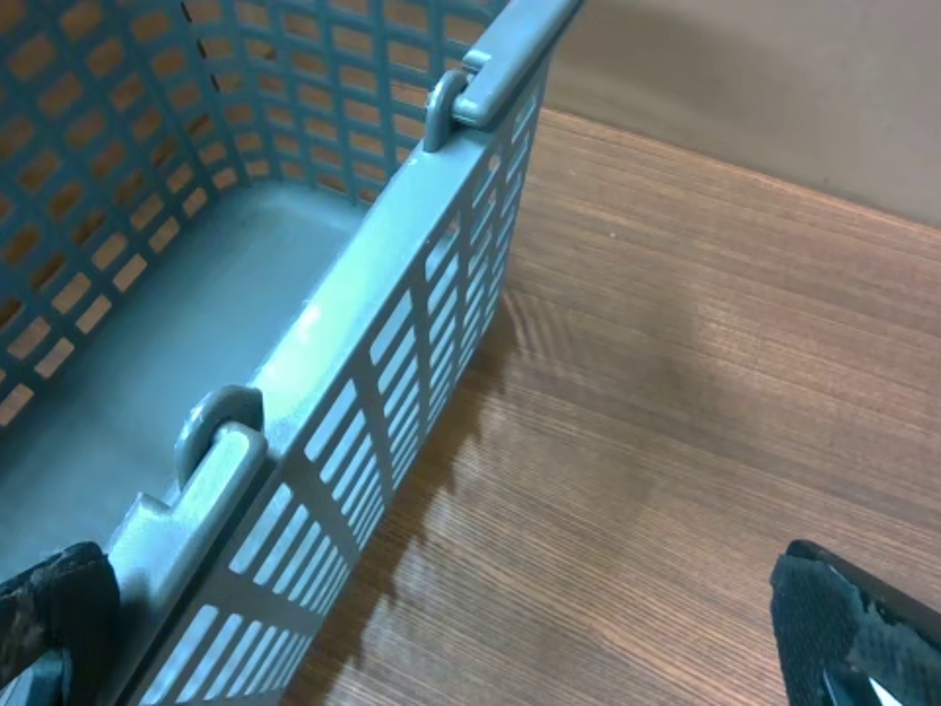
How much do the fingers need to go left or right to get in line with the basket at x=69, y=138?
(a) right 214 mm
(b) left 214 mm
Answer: (b)
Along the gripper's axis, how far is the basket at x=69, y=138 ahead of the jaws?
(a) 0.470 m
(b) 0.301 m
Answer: (b)
